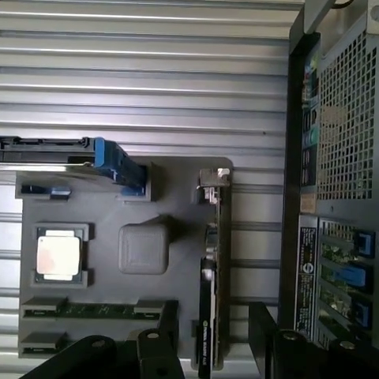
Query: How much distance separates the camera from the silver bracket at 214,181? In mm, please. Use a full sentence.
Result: The estimated depth of the silver bracket at 214,181 from the camera is 203 millimeters.
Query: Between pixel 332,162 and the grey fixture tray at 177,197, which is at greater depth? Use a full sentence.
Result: Between pixel 332,162 and the grey fixture tray at 177,197, the more distant from the lens is the grey fixture tray at 177,197.
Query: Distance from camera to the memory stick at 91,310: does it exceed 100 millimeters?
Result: yes
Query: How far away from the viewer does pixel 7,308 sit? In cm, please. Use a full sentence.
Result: Pixel 7,308 sits 33 centimeters from the camera.
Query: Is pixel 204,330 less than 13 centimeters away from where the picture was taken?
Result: no
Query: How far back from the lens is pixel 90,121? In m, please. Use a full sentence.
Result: The depth of pixel 90,121 is 0.34 meters.
